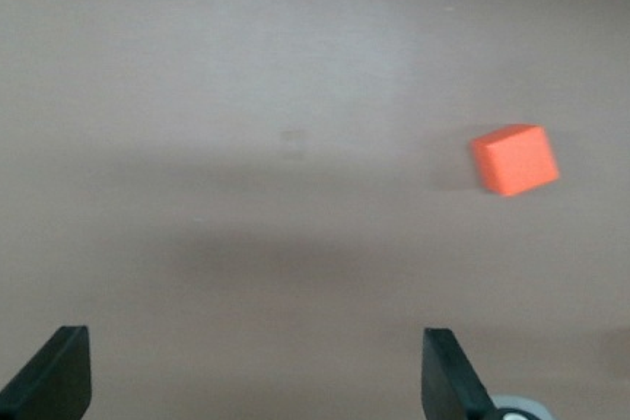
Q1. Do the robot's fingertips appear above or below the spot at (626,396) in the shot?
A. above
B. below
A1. A

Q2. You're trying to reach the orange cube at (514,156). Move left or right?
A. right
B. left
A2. A

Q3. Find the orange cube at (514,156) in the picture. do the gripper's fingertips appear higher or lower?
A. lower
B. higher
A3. A

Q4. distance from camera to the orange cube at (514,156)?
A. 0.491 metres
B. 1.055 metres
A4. A

